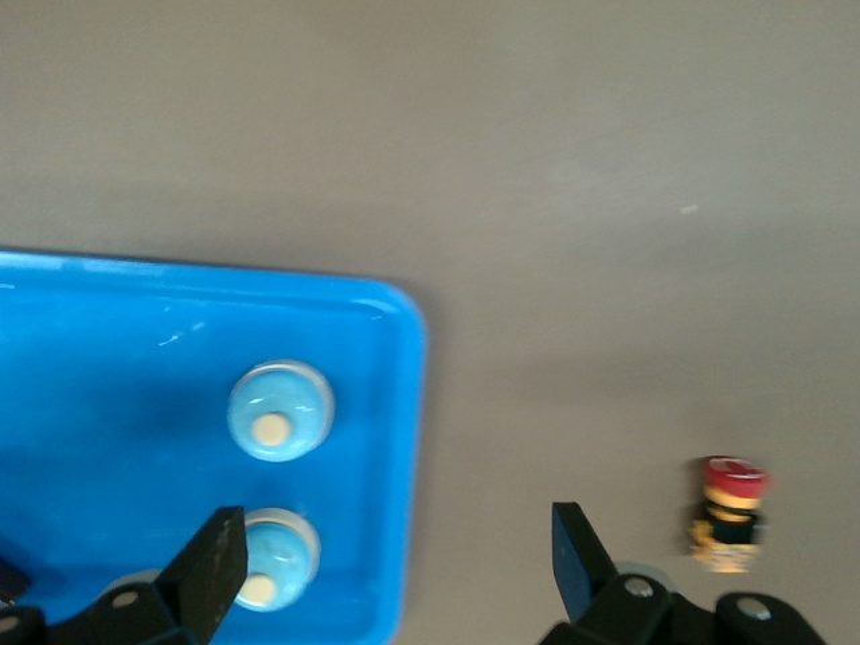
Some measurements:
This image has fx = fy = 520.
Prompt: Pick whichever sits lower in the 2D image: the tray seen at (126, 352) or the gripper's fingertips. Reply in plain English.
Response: In the 2D image, the gripper's fingertips appear lower than the tray seen at (126, 352).

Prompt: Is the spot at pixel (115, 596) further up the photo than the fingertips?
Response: No.

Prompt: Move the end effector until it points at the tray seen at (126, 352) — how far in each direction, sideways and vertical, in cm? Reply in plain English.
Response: Just 18.5 cm left and 2.2 cm up.

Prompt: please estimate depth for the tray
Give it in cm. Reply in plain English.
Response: It's roughly 33.2 cm from the lens.

